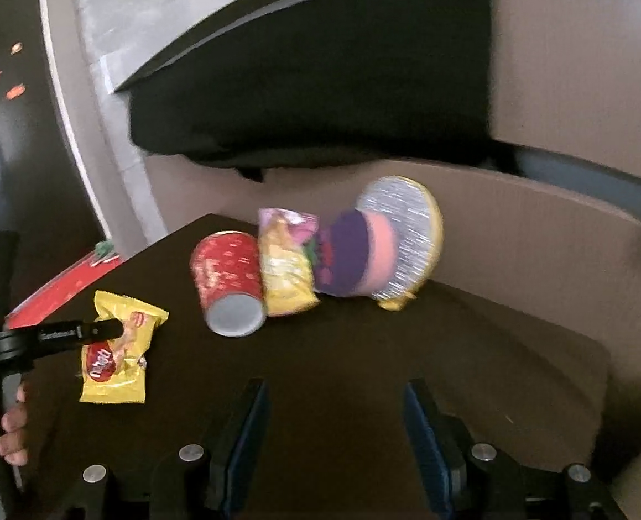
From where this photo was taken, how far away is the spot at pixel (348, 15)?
21.8 centimetres
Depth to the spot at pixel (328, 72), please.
25.5 centimetres
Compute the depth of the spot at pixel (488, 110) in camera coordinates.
19.3 centimetres
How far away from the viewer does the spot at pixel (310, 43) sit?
25.1 centimetres
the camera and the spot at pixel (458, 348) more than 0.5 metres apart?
No
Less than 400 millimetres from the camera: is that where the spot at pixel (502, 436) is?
Yes
